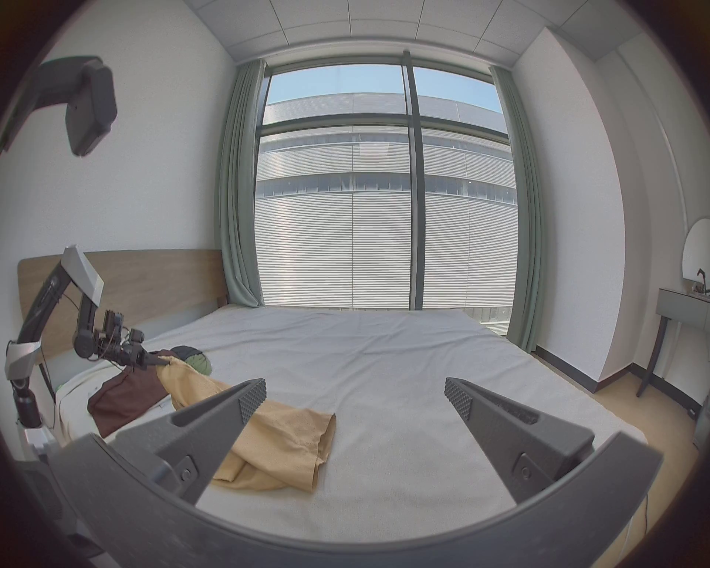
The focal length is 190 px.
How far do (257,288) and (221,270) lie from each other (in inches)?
14.43

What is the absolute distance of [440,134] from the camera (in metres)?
1.355

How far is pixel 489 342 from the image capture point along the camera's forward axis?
0.835 m

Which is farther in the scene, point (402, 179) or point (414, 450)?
point (402, 179)

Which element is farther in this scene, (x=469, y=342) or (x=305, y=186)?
(x=305, y=186)

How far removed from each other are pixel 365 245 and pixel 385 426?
1.332 metres

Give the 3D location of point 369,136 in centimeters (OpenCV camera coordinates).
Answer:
(13.9, -130.6, 144.0)

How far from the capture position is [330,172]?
1.480 metres

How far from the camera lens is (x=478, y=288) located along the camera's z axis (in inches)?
56.76

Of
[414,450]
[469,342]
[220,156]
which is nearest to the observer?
[414,450]

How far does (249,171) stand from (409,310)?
1784 mm

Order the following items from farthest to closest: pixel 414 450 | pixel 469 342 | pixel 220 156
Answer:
pixel 220 156 → pixel 469 342 → pixel 414 450

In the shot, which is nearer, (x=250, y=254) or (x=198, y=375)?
(x=198, y=375)

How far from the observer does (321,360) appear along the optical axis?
73.5 cm

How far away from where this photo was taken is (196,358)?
58.5 centimetres

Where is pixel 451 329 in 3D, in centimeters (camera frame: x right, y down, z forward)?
(57.3, 26.6, 104.3)

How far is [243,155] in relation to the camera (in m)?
1.268

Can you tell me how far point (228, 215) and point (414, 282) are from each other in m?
1.604

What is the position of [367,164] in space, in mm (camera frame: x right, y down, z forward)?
(111, -1017, 1474)

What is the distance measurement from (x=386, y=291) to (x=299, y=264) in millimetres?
765

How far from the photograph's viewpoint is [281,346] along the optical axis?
0.835 meters

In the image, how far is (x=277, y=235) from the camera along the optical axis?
5.017 feet

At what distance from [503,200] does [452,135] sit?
73.9 centimetres
